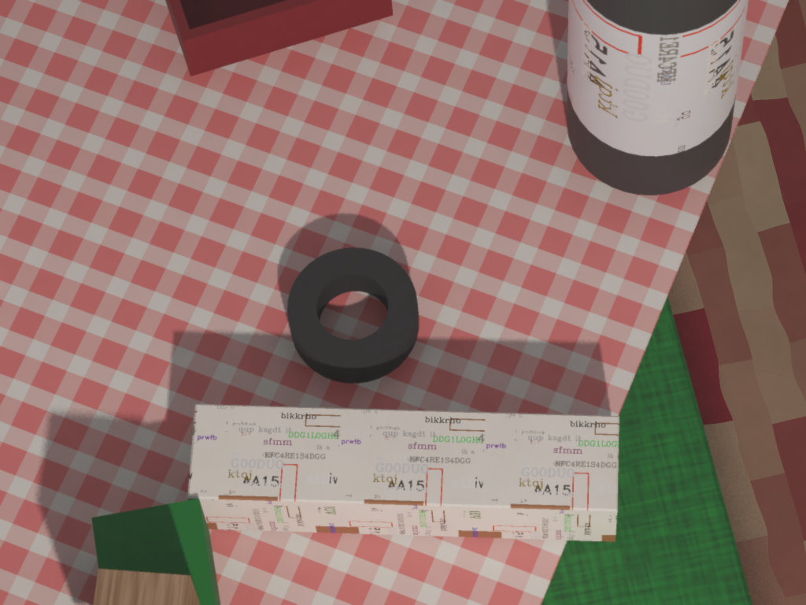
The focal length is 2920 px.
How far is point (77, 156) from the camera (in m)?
1.356
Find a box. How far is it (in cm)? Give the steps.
Position in the image: (406, 472)
Endpoints: (190, 465), (617, 478)
Size in pixels = √((617 − 190)² + (478 − 465)²) = 427 px
Actual size ≈ 18.2 cm
Depth = focal length × actual size / size in pixels = 2920 × 18.2 / 427 = 124.5 cm
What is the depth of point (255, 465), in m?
1.247
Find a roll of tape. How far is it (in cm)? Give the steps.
Position in the image: (348, 278)
Endpoints: (344, 248), (363, 382)
Size in pixels = √((363 − 344)² + (382 − 248)²) = 135 px
Actual size ≈ 6.1 cm
Depth = focal length × actual size / size in pixels = 2920 × 6.1 / 135 = 131.9 cm
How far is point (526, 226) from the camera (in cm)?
133.1
